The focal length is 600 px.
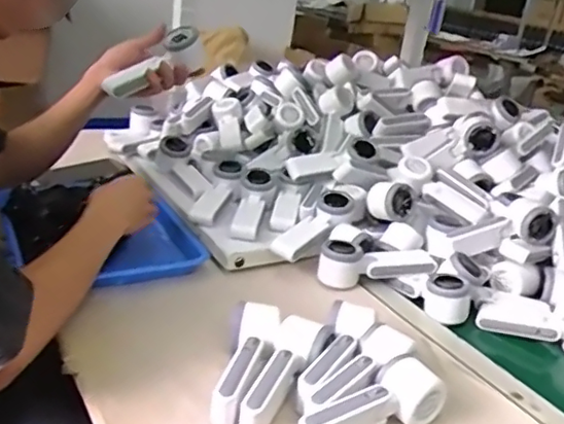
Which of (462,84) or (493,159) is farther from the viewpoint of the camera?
(462,84)

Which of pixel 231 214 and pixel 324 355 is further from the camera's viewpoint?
pixel 231 214

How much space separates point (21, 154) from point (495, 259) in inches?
30.48

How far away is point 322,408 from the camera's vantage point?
0.562m

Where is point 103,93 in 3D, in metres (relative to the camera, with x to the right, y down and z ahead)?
(-0.282, -0.188, 0.944)

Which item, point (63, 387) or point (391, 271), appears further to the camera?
point (391, 271)

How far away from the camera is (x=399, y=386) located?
1.958 ft

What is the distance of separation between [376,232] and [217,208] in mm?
256

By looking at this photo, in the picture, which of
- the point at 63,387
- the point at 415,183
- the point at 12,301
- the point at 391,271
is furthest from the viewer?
the point at 415,183

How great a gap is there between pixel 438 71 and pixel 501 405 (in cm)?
79.9

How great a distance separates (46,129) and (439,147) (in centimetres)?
66.6

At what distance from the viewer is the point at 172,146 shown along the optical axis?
1051 mm

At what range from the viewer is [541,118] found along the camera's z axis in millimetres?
1334

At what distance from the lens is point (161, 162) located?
1098 mm

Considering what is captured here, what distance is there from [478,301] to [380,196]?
217 mm

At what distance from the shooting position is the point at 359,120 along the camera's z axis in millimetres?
1165

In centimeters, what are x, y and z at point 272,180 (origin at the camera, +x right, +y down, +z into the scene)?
(-1.6, -5.2, 99.8)

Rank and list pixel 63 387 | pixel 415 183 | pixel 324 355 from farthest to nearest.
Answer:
pixel 415 183 > pixel 63 387 > pixel 324 355

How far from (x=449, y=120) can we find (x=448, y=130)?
3.7cm

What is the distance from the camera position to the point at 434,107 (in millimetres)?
1140

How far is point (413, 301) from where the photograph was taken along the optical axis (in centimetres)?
84.1

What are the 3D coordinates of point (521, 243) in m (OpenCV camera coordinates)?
(0.362, 0.048, 0.904)

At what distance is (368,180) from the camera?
99.2 cm
